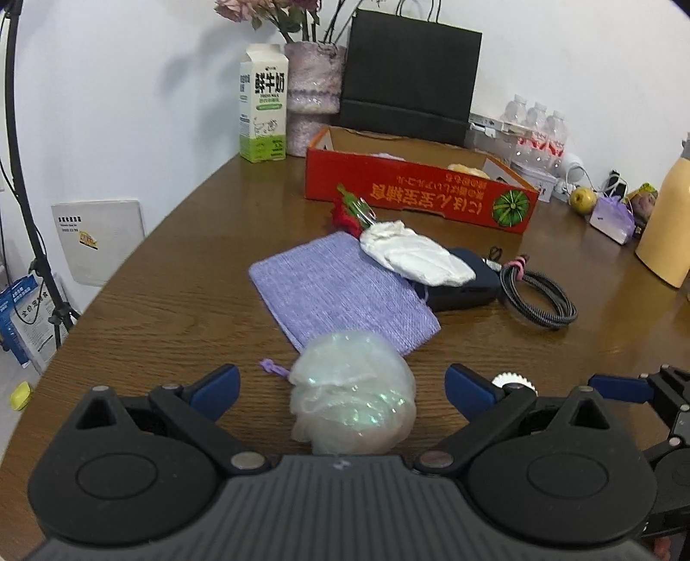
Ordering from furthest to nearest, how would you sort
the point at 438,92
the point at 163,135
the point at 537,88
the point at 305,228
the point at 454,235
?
1. the point at 163,135
2. the point at 537,88
3. the point at 438,92
4. the point at 454,235
5. the point at 305,228

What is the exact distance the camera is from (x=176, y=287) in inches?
9.64

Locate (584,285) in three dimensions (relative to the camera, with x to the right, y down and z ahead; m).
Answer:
(0.306, -0.002, 0.325)

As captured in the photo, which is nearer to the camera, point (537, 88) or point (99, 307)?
point (99, 307)

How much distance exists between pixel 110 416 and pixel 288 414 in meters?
0.110

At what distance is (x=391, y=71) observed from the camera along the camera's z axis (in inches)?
19.87

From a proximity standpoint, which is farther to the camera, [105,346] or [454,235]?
[454,235]

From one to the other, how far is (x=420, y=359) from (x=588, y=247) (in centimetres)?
44.8

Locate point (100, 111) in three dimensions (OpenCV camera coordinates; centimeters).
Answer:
(-66.4, -48.1, 59.2)

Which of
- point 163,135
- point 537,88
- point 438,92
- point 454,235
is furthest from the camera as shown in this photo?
point 163,135

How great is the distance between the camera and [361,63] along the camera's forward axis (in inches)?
19.65

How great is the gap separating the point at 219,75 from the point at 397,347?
726mm

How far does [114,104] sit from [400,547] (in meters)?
0.979

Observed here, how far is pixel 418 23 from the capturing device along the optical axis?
1.457 ft

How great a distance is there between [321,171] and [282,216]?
0.260ft

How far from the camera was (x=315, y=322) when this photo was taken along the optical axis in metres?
0.214

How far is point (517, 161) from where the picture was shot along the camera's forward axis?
0.638 metres

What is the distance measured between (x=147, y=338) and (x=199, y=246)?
13.0 cm

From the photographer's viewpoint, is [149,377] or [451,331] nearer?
[149,377]

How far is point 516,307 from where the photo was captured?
10.02 inches

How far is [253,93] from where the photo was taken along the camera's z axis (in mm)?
474

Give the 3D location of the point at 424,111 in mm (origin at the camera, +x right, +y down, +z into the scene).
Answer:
(158, -341, 544)

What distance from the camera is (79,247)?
82.7 centimetres
